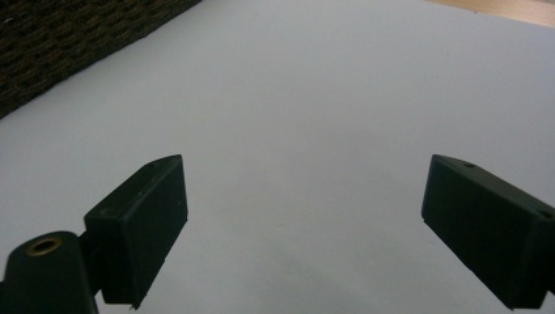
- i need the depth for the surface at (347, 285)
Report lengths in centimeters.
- 16.6 centimeters
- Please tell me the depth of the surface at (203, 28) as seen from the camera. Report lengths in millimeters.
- 346 millimeters
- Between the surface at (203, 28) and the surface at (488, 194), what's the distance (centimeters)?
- 35.2 centimeters
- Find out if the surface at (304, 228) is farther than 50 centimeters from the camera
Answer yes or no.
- no
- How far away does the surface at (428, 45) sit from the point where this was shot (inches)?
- 11.5 inches
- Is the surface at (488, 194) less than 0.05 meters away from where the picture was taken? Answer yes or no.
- no
